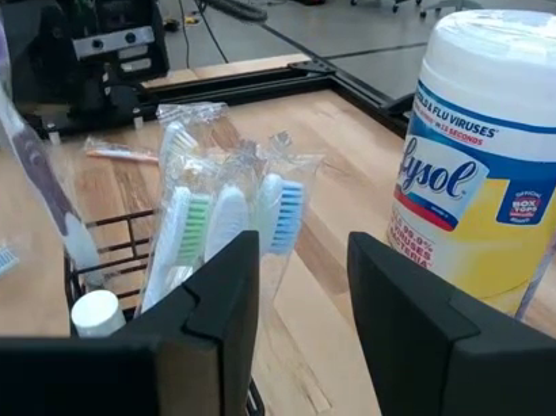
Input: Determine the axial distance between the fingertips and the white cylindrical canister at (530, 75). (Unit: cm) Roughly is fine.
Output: Something like 11 cm.
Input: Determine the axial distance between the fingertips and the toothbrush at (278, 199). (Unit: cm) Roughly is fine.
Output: Something like 5 cm.
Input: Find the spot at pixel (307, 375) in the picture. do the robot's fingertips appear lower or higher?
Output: In the picture, the robot's fingertips appear higher than the spot at pixel (307, 375).
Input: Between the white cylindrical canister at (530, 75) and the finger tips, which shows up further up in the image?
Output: In the image, the white cylindrical canister at (530, 75) appears further up.
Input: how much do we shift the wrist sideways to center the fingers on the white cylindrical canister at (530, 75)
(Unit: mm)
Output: Maybe 116 mm right.
